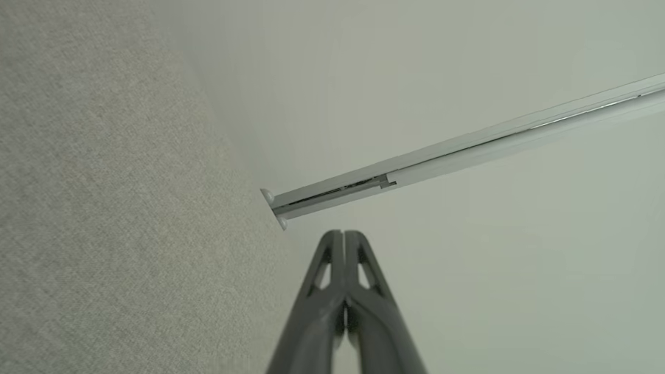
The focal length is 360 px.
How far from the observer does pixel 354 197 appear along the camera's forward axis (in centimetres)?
80.8

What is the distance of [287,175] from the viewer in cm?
79.3

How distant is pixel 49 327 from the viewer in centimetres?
15.5

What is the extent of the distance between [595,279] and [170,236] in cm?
102.0

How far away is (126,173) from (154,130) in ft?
0.183

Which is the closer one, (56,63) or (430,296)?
(56,63)

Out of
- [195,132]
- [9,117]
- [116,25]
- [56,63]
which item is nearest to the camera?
[9,117]

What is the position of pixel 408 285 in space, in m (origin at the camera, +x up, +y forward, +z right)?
(-0.252, 0.911, 0.196)

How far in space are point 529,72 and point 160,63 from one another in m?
0.624

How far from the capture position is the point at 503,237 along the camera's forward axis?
0.829 metres

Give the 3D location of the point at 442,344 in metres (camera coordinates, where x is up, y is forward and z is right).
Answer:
(-0.456, 1.006, 0.321)

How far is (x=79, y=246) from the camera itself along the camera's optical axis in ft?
0.600

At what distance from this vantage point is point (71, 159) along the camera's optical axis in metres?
0.198

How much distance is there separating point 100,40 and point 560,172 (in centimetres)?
81.2

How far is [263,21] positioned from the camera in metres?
0.653

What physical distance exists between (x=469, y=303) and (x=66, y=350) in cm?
94.1

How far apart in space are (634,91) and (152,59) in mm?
804

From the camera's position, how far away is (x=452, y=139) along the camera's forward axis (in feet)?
2.407

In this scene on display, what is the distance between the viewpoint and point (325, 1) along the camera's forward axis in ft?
2.079

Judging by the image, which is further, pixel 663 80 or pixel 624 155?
pixel 624 155

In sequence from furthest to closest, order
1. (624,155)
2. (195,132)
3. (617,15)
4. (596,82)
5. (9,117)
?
(624,155) > (596,82) > (617,15) > (195,132) > (9,117)

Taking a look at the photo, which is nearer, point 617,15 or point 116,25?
point 116,25

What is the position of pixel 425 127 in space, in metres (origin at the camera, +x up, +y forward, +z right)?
(0.120, 0.727, 0.186)
